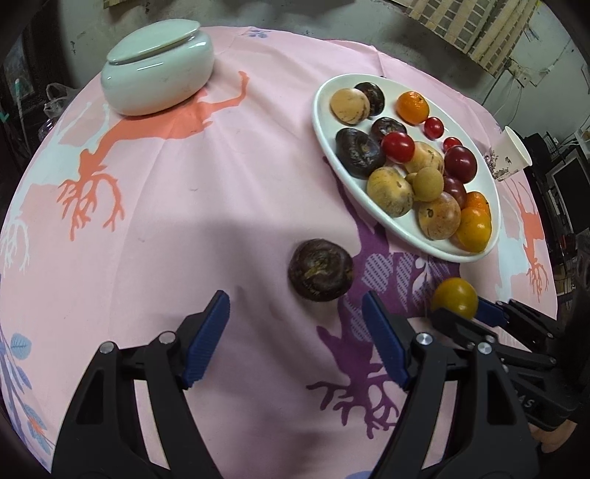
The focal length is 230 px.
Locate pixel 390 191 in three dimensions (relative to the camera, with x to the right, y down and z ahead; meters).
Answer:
(0.072, -0.032, 0.158)

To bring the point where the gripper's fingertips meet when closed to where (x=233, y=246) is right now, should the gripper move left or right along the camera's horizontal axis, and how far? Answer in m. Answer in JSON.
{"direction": "left", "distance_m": 0.042}

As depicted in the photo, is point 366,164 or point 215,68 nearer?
point 366,164

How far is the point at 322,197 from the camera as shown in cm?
18.2

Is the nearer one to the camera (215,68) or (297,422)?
(297,422)

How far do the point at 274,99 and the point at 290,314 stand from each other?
0.684 ft

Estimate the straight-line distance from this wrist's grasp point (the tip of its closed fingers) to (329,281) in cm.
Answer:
2.4

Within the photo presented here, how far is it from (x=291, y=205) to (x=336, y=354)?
4.52 inches

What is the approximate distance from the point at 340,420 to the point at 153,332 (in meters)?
0.14

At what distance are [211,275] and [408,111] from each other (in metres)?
0.29

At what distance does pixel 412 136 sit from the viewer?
24.0 centimetres

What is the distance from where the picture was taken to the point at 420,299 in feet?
0.55

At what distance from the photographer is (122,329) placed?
113 millimetres

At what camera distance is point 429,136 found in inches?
9.59

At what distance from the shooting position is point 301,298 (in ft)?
0.48

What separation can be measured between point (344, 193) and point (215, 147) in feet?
0.39

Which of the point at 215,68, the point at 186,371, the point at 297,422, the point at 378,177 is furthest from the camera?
the point at 215,68

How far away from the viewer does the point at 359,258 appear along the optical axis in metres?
0.17

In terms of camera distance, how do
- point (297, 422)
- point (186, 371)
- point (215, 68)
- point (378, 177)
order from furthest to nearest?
point (215, 68) > point (378, 177) > point (297, 422) > point (186, 371)

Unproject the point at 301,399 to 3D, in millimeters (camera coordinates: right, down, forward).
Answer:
(4, 113, 124)

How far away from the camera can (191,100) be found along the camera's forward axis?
7.91 inches

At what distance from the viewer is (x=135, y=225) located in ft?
0.46

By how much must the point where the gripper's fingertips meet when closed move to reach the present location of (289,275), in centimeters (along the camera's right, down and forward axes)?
(-0.3, -0.8, 1.8)

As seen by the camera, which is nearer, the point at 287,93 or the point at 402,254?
the point at 402,254

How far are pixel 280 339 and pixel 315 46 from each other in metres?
0.42

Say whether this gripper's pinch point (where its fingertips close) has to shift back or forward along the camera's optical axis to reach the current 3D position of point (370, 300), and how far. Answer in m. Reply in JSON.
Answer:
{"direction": "back", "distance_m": 0.024}

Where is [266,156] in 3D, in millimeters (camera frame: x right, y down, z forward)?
(-25, -68, 187)
